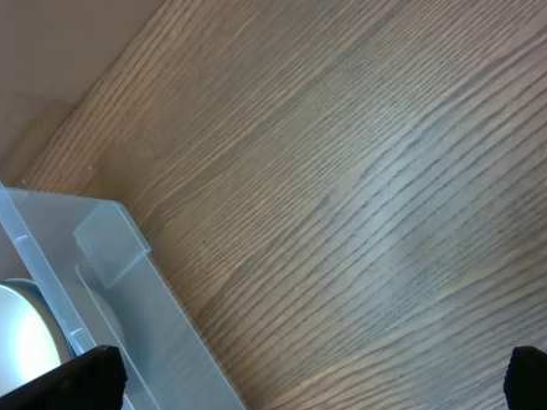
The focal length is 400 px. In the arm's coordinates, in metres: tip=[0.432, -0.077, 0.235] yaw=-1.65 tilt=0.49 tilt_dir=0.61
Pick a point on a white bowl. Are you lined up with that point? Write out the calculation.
White bowl: pixel (3, 347)
Spot straight below the gripper: (407, 251)
Offset right in the image ≈ -0.375 m
Offset up in the image ≈ -0.104 m
Image right, in the arm's axes = (cos(yaw), sin(yaw)) = (cos(-1.65), sin(-1.65)) = (-0.079, -0.997)
Image up, in the arm's axes = (-sin(yaw), cos(yaw)) = (0.997, -0.079)
Move = offset right × image right + offset up × image up = -0.375 × (-0.079, -0.997) + (-0.104) × (0.997, -0.079) = (-0.074, 0.382) m
Goal = tip + move = (0.432, -0.077) + (-0.074, 0.382) = (0.358, 0.305) m
Length of the move = √((-0.074)² + 0.382²) = 0.389 m
Lined up (within 0.02 m)? 0.389 ≥ 0.02, so no
